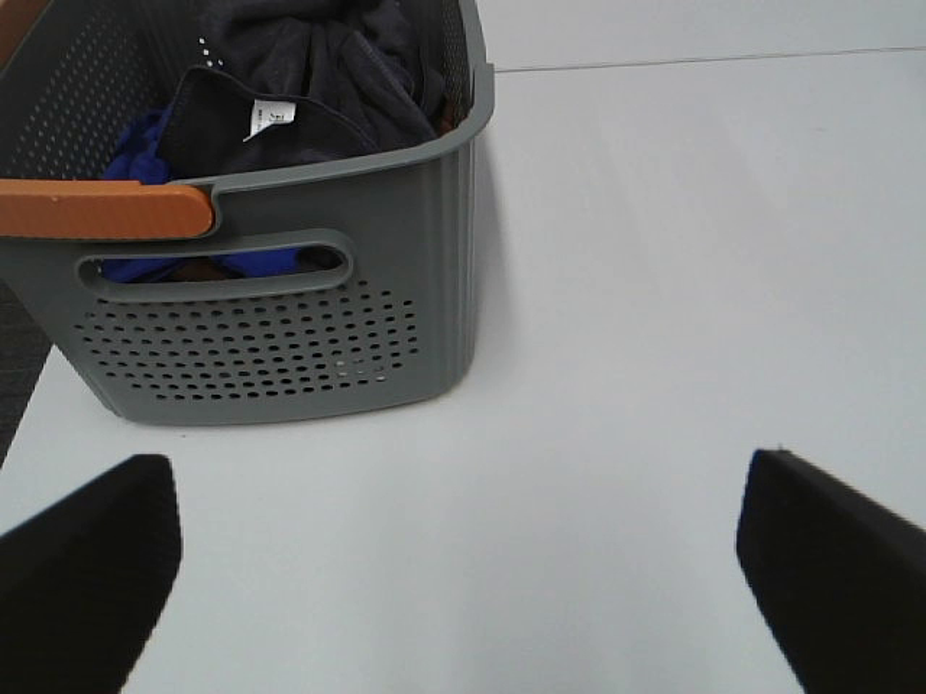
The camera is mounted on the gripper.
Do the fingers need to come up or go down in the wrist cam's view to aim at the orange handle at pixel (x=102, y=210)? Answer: Up.
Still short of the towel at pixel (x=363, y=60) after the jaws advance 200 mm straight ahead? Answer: Yes.
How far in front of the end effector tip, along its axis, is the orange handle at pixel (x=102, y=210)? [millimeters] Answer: 177 mm.
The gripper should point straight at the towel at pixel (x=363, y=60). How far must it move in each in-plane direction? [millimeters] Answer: 61 mm to the left / 61 mm up.
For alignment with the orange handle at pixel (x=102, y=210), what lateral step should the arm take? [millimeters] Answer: 137 mm to the left.
